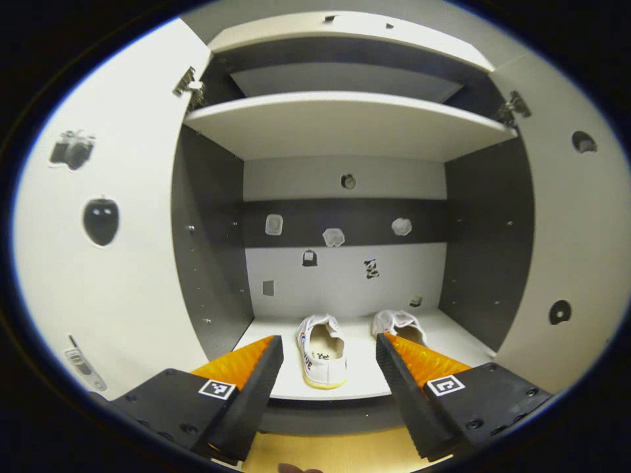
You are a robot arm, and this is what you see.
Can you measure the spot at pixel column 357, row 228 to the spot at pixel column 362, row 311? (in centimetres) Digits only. 24
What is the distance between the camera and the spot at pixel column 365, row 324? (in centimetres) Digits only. 44
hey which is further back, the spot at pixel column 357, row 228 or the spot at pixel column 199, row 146 spot at pixel column 357, row 228
